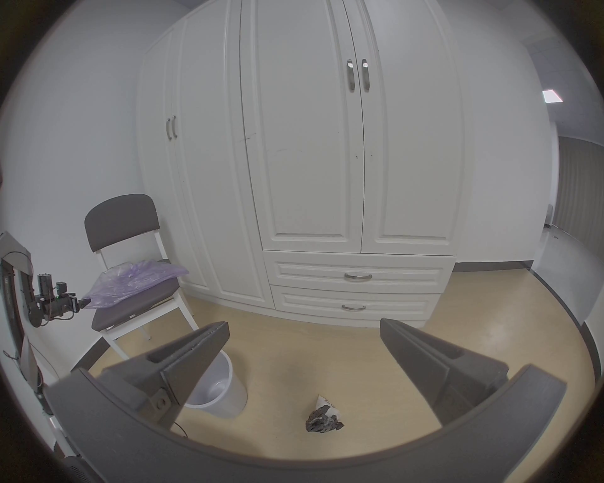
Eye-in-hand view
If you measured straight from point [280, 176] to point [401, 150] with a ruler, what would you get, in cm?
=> Roughly 40.4 cm in a straight line.
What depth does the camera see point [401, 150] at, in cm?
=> Maybe 40.7 cm.
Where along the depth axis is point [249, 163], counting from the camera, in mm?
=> Its depth is about 535 mm.
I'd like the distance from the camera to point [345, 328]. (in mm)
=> The camera is 766 mm from point [345, 328].
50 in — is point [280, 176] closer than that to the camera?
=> yes
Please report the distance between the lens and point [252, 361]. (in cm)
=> About 62.6 cm from the camera.
